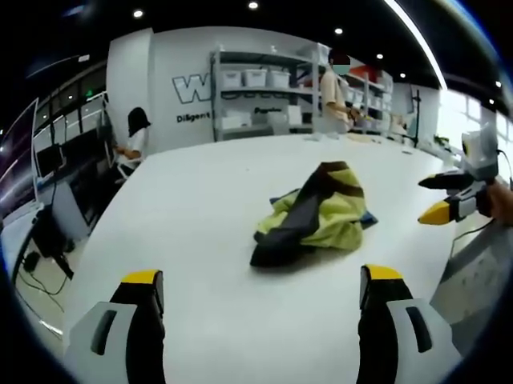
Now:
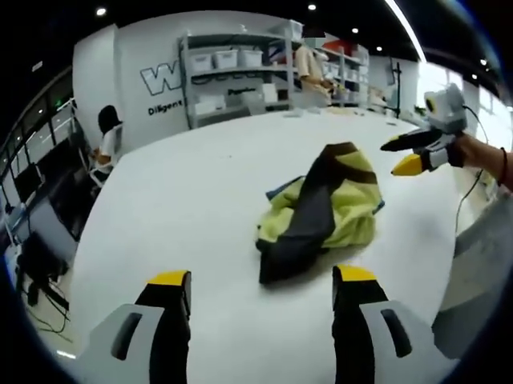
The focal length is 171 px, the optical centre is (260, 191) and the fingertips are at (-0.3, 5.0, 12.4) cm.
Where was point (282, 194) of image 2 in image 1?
[282, 200]
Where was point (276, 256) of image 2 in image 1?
[264, 245]
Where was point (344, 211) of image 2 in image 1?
[329, 217]
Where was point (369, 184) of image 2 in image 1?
[355, 197]
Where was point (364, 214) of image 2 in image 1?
[347, 222]
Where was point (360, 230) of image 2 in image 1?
[343, 236]
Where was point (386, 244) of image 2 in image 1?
[370, 254]
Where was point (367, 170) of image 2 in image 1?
[355, 185]
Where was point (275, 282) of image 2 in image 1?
[263, 268]
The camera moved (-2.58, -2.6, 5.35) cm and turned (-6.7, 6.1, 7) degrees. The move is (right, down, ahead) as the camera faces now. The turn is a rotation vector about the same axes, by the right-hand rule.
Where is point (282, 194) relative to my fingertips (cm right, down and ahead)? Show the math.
Match in image 1: (282, 200)
Lens distortion: small
Corrected for the turn = (282, 200) rotated by (6.7, -6.1, -7) degrees = (263, 178)
Shift in x = 263 - 282 = -19 px
Pixels from centre = 263 - 260 = 3 px
Depth = (focal length × move right - pixels from centre × move ahead) / shift = (171 × (-2.58) - 3 × 5.35) / (-19) = (-441.18 - 16.05) / (-19) = -457.23 / (-19) = 24.1 cm
Right of the camera = (x - centre x) × depth / focal length = (282 - 260) × 24.1 / 171 = 3.1 cm
Down from the camera = (y - centre y) × depth / focal length = (194 - 191) × 24.1 / 171 = 0.4 cm
From the fingertips = (right, down, depth) - fingertips = (3.1, 0.4, 24.1) - (-0.3, 5.0, 12.4) = (3.4, -4.6, 11.7) cm
Between the fingers? no
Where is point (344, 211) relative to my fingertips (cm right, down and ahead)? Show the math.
Match in image 1: (329, 217)
Lens distortion: too large to triangulate
Estimated depth ≈ 19.3 cm
Right of the camera ≈ 10.5 cm
Down from the camera ≈ 2.5 cm
From the fingertips = (right, down, depth) - fingertips = (10.5, 2.5, 19.3) - (-0.3, 5.0, 12.4) = (10.8, -2.5, 6.9) cm
Between the fingers? no
